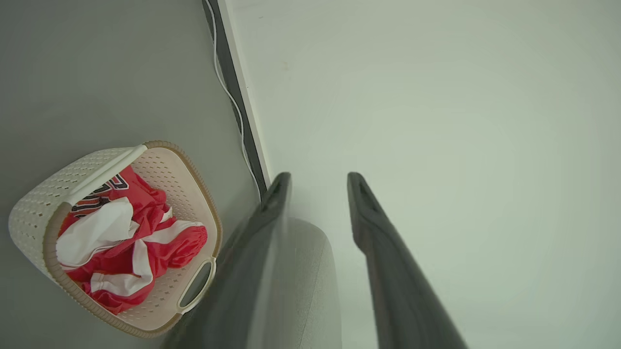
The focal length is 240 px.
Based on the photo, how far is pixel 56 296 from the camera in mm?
312

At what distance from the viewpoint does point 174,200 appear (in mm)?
451

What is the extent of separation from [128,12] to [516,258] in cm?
119.9

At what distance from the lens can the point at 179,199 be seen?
0.447 metres

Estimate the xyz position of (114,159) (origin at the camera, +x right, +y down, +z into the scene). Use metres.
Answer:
(-0.224, -0.010, 0.264)

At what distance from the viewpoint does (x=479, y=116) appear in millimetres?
550

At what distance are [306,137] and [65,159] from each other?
53.0cm

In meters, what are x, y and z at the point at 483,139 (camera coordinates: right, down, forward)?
(0.431, -0.070, 0.578)

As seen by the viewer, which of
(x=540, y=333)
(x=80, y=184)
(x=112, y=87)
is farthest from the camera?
(x=540, y=333)

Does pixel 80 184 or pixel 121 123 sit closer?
pixel 80 184

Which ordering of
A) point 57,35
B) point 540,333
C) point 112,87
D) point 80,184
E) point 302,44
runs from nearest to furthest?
point 80,184 < point 57,35 < point 112,87 < point 302,44 < point 540,333

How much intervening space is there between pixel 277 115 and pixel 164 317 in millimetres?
535

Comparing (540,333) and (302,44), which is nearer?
(302,44)

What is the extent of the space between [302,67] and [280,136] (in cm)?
22.5

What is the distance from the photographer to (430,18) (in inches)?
18.49

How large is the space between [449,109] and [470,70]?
9.5 cm

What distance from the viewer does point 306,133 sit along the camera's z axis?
0.710m

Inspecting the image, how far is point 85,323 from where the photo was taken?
0.351 meters

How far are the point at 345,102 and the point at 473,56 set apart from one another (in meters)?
0.294

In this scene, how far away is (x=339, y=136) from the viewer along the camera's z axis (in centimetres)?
68.8

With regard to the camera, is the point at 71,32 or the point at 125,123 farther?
the point at 125,123

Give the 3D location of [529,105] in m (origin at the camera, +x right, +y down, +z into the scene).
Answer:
(0.488, -0.138, 0.505)

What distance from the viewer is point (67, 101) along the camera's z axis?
32.4cm
